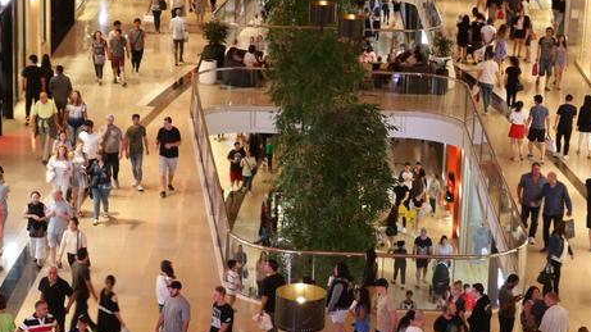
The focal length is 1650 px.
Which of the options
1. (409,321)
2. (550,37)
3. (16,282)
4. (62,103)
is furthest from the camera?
(550,37)

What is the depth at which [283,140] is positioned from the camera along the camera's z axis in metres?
22.7

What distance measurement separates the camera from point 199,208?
2516 centimetres

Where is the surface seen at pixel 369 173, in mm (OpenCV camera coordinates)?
(1001, 104, 22161)

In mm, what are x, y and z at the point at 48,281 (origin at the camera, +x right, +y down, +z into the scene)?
(-2778, 1295, 18451)

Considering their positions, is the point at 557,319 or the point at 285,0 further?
the point at 285,0

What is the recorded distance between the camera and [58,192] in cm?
2141

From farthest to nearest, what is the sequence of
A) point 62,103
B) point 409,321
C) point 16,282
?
point 62,103
point 16,282
point 409,321

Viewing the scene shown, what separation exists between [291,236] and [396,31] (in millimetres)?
10959

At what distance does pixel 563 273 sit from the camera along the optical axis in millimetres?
23134

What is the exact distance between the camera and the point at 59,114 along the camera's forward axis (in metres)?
28.7

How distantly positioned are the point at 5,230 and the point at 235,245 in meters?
4.79

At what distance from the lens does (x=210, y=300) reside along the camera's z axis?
21.0 meters

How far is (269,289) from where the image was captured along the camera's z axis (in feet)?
62.7

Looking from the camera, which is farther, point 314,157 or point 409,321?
point 314,157

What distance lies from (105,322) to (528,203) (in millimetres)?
7843

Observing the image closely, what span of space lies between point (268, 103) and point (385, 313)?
1080 cm

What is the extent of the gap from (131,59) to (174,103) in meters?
3.25

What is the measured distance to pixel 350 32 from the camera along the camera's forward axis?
24.2m

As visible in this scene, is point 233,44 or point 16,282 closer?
point 16,282

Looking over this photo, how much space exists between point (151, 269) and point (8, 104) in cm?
924

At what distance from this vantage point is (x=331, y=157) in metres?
22.0

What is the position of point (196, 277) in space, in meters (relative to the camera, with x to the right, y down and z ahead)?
(-1.32, 1.49, 21.91)
